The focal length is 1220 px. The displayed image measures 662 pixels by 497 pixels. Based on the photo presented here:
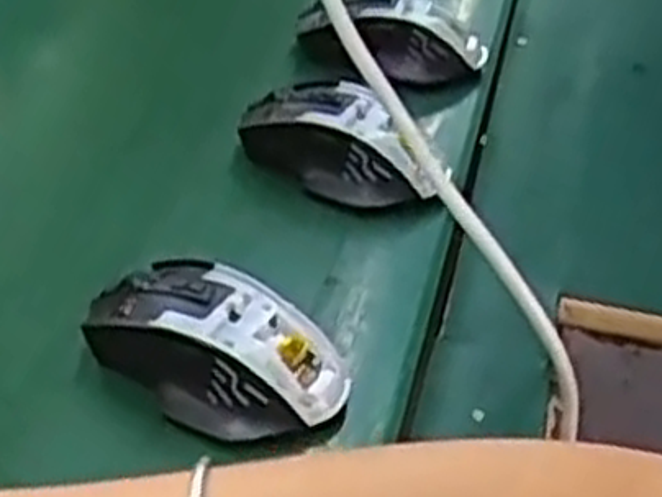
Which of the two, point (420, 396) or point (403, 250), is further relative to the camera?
point (403, 250)

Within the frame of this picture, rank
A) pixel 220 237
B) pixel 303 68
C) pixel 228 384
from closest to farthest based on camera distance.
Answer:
pixel 228 384, pixel 220 237, pixel 303 68

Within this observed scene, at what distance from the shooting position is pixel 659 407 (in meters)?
0.612

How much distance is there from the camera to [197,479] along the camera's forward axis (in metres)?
0.362

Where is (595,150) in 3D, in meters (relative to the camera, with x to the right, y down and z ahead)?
(0.134, -0.050, 0.624)

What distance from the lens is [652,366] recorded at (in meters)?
0.594

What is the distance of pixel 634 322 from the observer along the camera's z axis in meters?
0.577

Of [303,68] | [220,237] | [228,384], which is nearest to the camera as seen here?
[228,384]

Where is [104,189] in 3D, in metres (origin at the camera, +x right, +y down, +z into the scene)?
(-0.123, -0.032, 0.660)

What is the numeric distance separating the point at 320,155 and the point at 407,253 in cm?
7.5

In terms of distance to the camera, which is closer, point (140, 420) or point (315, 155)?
point (140, 420)

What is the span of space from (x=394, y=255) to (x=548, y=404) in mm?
113

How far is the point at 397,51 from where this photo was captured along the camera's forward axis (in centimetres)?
74.6

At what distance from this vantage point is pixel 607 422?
0.627m

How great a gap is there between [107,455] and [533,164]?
0.846 feet

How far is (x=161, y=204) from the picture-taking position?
0.634m

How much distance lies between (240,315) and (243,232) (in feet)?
0.389

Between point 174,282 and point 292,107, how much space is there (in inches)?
6.79

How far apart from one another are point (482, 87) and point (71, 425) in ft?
1.164

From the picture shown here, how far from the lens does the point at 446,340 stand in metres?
0.545

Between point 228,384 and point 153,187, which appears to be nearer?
point 228,384

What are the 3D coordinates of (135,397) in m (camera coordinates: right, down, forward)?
(-0.083, 0.063, 0.515)

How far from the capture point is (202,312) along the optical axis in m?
0.503
